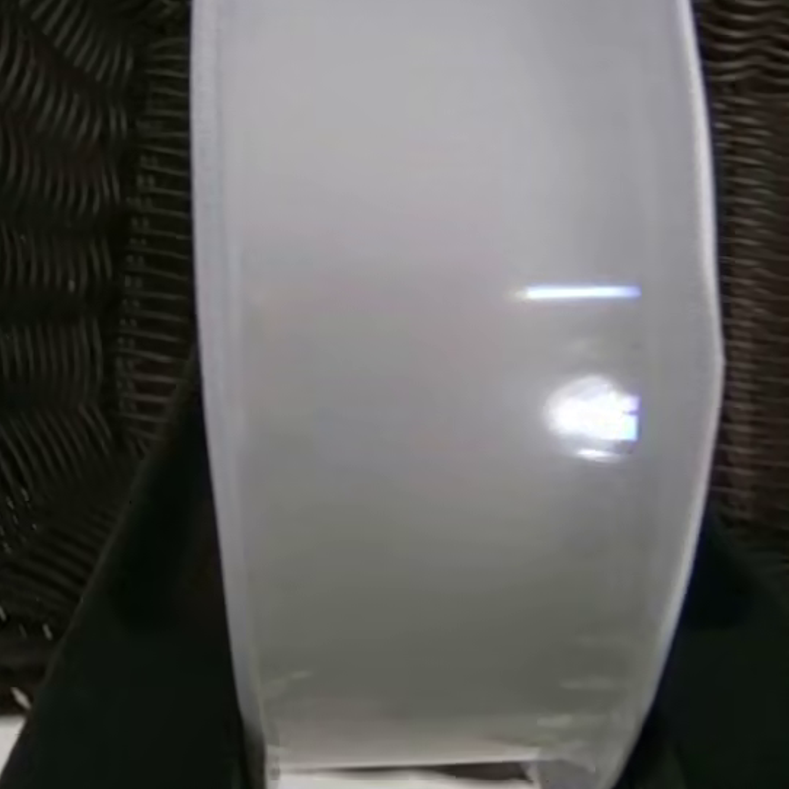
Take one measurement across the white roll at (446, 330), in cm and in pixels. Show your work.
Real span ≈ 3.9 cm
Edge pixels: (199, 332), (721, 329)
Apparent span = √((721 - 199)² + (332 - 329)²) = 522 px
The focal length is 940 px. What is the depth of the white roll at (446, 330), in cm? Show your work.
Depth = focal length · real span / apparent span = 940 · 3.9 / 522 = 7.0 cm
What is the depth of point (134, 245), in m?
0.26
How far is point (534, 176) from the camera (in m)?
0.07
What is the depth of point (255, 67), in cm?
7.5
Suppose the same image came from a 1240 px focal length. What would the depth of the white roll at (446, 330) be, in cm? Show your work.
Depth = focal length · real span / apparent span = 1240 · 3.9 / 522 = 9.3 cm
